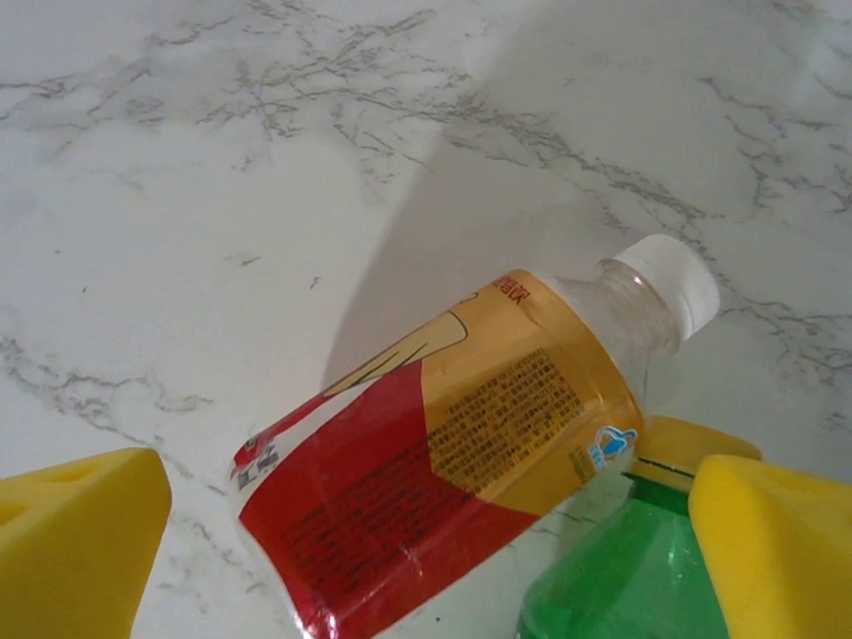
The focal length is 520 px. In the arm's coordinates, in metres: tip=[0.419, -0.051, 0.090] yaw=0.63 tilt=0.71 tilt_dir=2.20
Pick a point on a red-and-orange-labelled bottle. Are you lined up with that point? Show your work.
Red-and-orange-labelled bottle: pixel (453, 454)
Spot straight below the gripper: (429, 470)
Offset right in the picture ~ 0.006 m
Offset up in the picture ~ 0.003 m
Picture right, in the arm's axes = (cos(yaw), sin(yaw)) = (cos(0.63), sin(0.63)) = (0.808, 0.589)
Picture up, in the arm's axes = (-sin(yaw), cos(yaw)) = (-0.589, 0.808)
Move = offset right * picture right + offset up * picture up = 0.006 * (0.808, 0.589) + 0.003 * (-0.589, 0.808) = (0.003, 0.006) m
Goal = tip + move = (0.419, -0.051) + (0.003, 0.006) = (0.422, -0.045) m
Length of the move = sqrt(0.003**2 + 0.006**2) = 0.007 m
Lined up (within 0.02 m)? 0.007 < 0.02, so yes
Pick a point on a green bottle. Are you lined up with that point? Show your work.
Green bottle: pixel (613, 586)
Spot straight below the gripper: (429, 470)
Offset right in the picture ~ 0.044 m
Offset up in the picture ~ -0.027 m
Picture right, in the arm's axes = (cos(yaw), sin(yaw)) = (cos(0.63), sin(0.63)) = (0.808, 0.589)
Picture up, in the arm's axes = (-sin(yaw), cos(yaw)) = (-0.589, 0.808)
Move = offset right * picture right + offset up * picture up = 0.044 * (0.808, 0.589) + (-0.027) * (-0.589, 0.808) = (0.051, 0.004) m
Goal = tip + move = (0.419, -0.051) + (0.051, 0.004) = (0.470, -0.047) m
Length of the move = sqrt(0.051**2 + 0.004**2) = 0.051 m
Lined up (within 0.02 m)? 0.051 >= 0.02, so no
